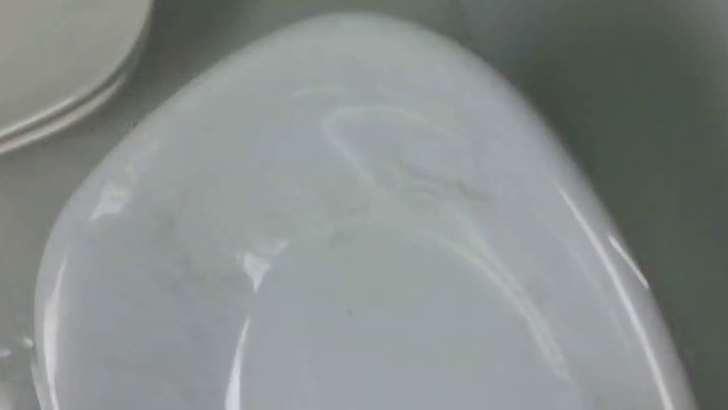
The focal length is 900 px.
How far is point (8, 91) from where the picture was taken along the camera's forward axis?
0.26 metres

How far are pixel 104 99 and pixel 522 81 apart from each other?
125 mm

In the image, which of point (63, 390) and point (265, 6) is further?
point (265, 6)

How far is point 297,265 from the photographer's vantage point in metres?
0.19

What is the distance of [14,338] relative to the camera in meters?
0.28

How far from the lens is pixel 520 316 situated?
167 mm

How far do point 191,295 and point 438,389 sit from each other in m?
0.06

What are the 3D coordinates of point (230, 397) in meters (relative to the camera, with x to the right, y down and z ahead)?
(-0.031, 0.045, 0.207)

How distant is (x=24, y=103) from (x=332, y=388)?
0.429 ft

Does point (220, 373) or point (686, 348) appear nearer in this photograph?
point (220, 373)

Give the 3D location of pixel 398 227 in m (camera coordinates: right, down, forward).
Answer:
(0.007, 0.004, 0.177)

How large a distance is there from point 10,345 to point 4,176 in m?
0.05

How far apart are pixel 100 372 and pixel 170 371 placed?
1.6 cm

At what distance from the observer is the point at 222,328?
20.5 cm

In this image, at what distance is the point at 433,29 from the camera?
0.29 m

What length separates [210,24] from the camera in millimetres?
289

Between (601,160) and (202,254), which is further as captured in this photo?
(601,160)

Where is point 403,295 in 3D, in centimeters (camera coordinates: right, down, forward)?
(0.8, 1.8, 18.0)

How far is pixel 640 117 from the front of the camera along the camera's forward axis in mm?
282

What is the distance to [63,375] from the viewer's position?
204 millimetres

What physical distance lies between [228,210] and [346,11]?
11.4cm
